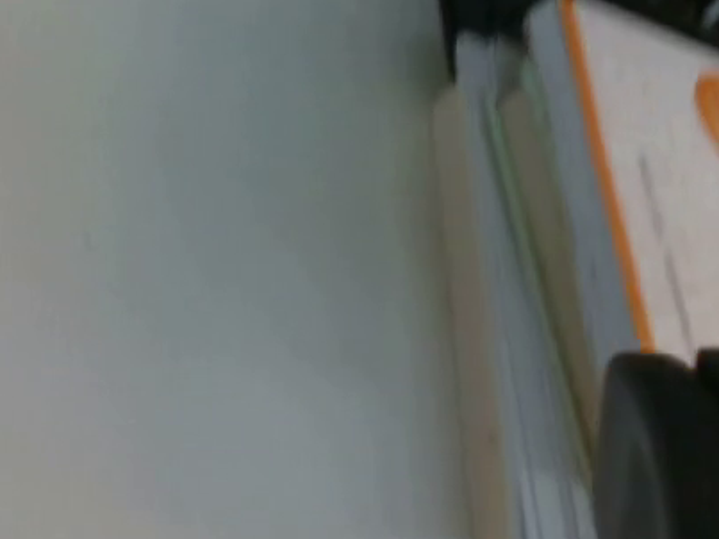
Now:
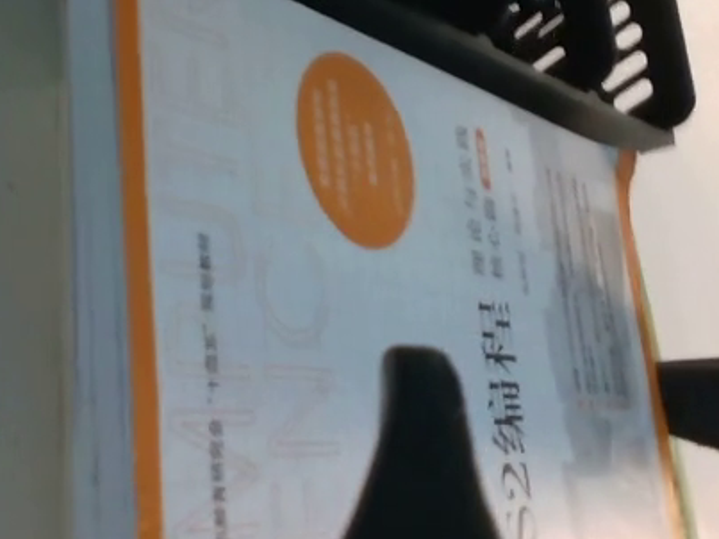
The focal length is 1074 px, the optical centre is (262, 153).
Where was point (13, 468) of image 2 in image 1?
[408, 314]
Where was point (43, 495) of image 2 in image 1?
[432, 339]
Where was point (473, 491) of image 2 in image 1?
on the gripper
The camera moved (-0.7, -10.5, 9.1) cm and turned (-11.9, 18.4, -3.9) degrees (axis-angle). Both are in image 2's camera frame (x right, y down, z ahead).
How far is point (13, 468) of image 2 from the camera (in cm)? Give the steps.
Same point in image 1: (408, 314)
Lens distortion: small
With the camera's turn undone = (408, 314) rotated by (11.9, -18.4, 3.9) degrees = (55, 86)
Parallax in y = 86 - 468 = -382 px
Pixels from centre = 86 - 153 = -67 px
Depth = (focal length * move down - pixels from centre * move ahead) / parallax = (1074 * (-10.5) - (-67) * 9.1) / (-382) = (-11277 - (-609.7)) / (-382) = -10667.3 / (-382) = 27.9 cm
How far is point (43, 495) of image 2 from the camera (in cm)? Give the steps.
Same point in image 1: (432, 339)
Lens distortion: small
With the camera's turn undone = (432, 339) rotated by (11.9, -18.4, 3.9) degrees = (78, 112)
Parallax in y = 112 - 495 = -383 px
Pixels from centre = 112 - 153 = -41 px
Depth = (focal length * move down - pixels from centre * move ahead) / parallax = (1074 * (-10.5) - (-41) * 9.1) / (-383) = (-11277 - (-373.1)) / (-383) = -10903.9 / (-383) = 28.5 cm
